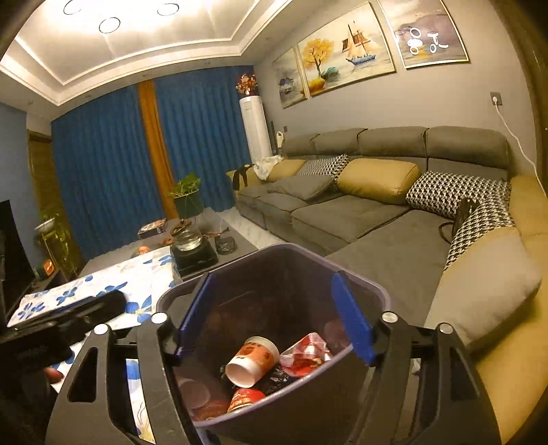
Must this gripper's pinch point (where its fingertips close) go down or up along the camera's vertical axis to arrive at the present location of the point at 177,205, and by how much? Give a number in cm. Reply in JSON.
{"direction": "up", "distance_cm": 15.6}

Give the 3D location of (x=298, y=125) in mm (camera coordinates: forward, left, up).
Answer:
(2634, -354, 1329)

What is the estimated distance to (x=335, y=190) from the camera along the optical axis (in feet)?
5.51

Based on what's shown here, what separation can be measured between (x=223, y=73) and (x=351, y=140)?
100.53 inches

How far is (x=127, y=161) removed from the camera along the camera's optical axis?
249.2 centimetres

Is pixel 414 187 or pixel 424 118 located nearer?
pixel 414 187

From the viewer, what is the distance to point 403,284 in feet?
1.86

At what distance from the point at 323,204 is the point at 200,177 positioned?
7.480 feet

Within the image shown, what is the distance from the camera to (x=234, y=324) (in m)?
0.33

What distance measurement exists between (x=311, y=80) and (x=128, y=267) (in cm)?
255.0

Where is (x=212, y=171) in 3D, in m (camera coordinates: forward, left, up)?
(3.168, 0.942, 0.825)

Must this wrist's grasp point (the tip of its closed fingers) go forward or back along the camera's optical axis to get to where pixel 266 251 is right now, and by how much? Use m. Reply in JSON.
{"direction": "forward", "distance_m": 0.211}

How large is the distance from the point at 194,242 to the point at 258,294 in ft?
2.21

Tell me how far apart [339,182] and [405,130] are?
27.45 inches

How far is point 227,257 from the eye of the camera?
98.4 cm

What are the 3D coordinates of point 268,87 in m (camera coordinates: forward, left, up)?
(2.866, 0.068, 2.159)

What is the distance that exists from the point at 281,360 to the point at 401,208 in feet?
3.96

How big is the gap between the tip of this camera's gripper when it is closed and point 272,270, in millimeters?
219

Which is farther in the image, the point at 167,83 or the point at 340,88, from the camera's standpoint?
the point at 167,83

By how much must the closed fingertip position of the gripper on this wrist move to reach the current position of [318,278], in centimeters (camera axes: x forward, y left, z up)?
(15.0, -6.2, -3.8)

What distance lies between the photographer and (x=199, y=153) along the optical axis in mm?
3006

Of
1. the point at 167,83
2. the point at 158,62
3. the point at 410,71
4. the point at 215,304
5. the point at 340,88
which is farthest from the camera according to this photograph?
the point at 167,83

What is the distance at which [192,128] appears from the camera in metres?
2.85

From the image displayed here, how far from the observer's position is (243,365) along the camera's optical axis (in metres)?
0.26

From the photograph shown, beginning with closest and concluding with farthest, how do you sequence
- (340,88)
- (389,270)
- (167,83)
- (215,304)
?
(215,304) → (389,270) → (340,88) → (167,83)

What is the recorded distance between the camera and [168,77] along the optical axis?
242.9 cm
